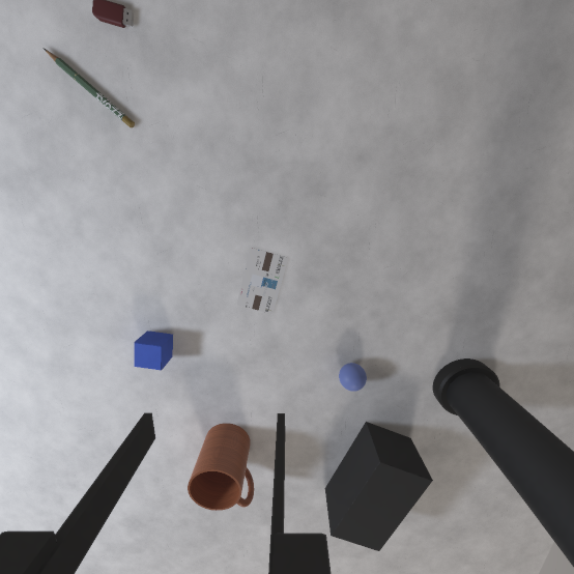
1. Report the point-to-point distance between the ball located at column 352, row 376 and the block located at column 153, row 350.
~0.279 m
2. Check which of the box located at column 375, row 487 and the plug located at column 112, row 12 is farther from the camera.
the box
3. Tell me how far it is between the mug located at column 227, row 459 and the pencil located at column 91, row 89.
~0.503 m
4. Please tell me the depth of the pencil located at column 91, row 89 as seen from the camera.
~0.317 m
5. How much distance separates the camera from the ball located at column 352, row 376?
~0.384 m
